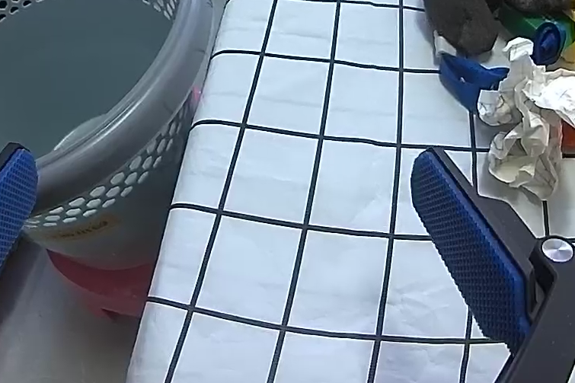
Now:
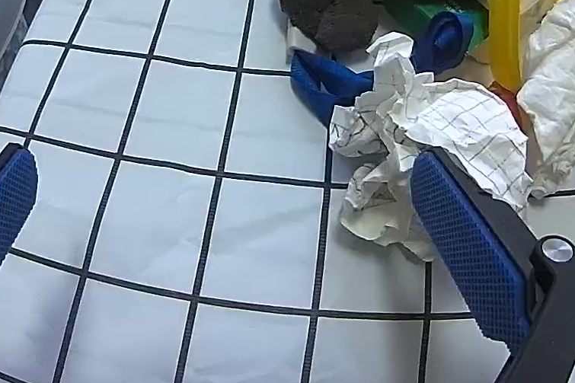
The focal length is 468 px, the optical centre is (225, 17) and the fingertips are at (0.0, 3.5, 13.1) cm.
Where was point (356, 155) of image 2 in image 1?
[496, 124]
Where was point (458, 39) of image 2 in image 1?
[557, 42]
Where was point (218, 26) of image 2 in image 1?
[379, 37]
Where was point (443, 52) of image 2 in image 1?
[547, 51]
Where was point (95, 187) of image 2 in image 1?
[306, 161]
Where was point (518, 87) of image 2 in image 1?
out of view
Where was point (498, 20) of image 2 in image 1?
out of view
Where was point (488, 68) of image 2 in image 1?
out of view
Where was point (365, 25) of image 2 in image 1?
[490, 34]
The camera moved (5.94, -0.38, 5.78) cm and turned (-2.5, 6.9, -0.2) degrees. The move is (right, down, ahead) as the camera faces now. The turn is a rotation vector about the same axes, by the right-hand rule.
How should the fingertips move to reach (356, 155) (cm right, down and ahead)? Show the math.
Match in image 1: (496, 124)
Lens distortion: too large to triangulate
Depth by eye ≈ 14.4 cm
Right of the camera ≈ 4.3 cm
Down from the camera ≈ 4.5 cm
From the fingertips = (right, down, depth) - fingertips = (4.3, 4.5, 14.4) - (0.0, 3.5, 13.1) = (4.3, 1.0, 1.3) cm
Is that point where the fingertips would close? maybe
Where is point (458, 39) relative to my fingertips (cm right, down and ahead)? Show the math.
Match in image 1: (557, 42)
Lens distortion: too large to triangulate
Depth by eye ≈ 15.9 cm
Right of the camera ≈ 8.7 cm
Down from the camera ≈ 0.8 cm
From the fingertips = (right, down, depth) - fingertips = (8.7, 0.8, 15.9) - (0.0, 3.5, 13.1) = (8.7, -2.7, 2.8) cm
Is that point where the fingertips would close? no
